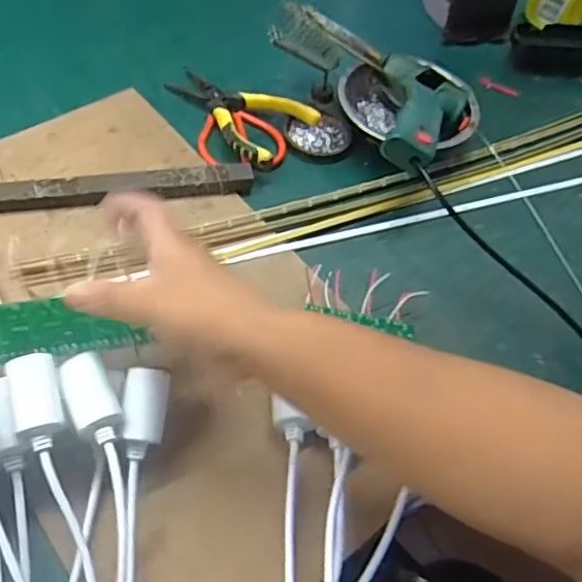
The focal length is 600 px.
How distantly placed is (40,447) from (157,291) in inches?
4.26

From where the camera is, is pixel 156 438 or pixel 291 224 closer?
pixel 156 438

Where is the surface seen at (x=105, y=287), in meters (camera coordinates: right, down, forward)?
(-0.103, -0.002, 0.322)

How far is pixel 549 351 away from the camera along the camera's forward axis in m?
0.470

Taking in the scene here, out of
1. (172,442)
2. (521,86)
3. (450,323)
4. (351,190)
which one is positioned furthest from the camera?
(521,86)

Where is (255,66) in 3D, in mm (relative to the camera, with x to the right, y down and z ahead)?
(-38, -226, 602)

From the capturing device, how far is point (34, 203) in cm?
46.4

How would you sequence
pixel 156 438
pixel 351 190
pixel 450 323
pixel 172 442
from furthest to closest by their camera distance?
pixel 351 190 → pixel 450 323 → pixel 172 442 → pixel 156 438

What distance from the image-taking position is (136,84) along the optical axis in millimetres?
575

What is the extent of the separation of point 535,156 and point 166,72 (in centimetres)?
36.0

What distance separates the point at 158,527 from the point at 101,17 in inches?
20.31

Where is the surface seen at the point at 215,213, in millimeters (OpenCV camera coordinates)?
(-65, -66, 499)

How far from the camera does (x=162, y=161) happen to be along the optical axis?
1.726 ft

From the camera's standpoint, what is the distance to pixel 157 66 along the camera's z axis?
588 mm

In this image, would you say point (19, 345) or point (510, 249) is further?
point (510, 249)

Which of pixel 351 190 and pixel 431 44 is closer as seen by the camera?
pixel 351 190

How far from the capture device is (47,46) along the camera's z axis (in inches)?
22.95

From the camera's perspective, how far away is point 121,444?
0.349 m

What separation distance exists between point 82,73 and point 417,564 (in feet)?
1.863

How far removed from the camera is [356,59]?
557 millimetres

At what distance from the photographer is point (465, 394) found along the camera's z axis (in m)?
0.292

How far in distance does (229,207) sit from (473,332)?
0.216m

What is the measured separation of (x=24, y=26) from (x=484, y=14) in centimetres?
48.3
